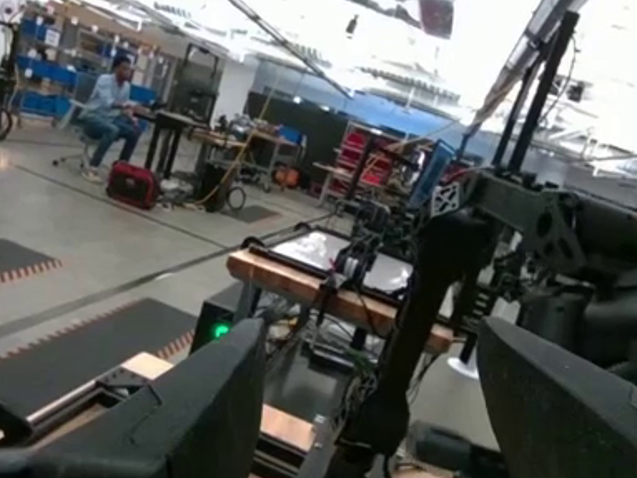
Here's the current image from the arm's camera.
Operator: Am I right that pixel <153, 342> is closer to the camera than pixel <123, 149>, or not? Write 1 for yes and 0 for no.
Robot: 1
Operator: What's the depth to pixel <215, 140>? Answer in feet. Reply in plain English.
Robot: The camera is separated from pixel <215, 140> by 17.9 ft.
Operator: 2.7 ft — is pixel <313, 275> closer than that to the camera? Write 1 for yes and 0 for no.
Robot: 0
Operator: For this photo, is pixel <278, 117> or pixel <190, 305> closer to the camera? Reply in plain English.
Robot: Weighing pixel <278, 117> against pixel <190, 305> for camera distance, the nearer is pixel <190, 305>.
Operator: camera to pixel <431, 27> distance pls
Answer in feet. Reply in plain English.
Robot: The range from the camera to pixel <431, 27> is 16.4 ft.
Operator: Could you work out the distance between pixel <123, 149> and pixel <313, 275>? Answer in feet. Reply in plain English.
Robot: The direct distance between pixel <123, 149> and pixel <313, 275> works out to 14.7 ft.
